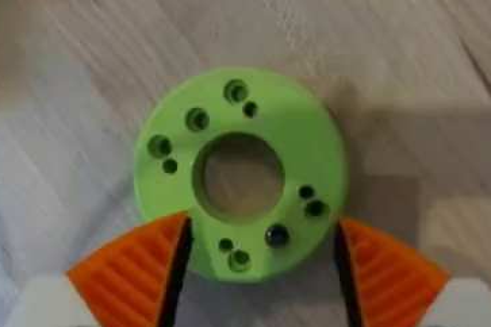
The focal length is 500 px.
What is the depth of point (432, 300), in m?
0.16
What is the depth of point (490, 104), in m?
0.21
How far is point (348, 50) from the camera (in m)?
0.21
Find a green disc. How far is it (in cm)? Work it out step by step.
Position in the image: (249, 102)
Edges: (169, 94), (314, 248)
Size in pixels = sqrt((314 - 169)^2 + (248 - 94)^2) = 212 px
Real size ≈ 8.6 cm
Depth = focal length * real size / size in pixels = 500 * 8.6 / 212 = 20.3 cm
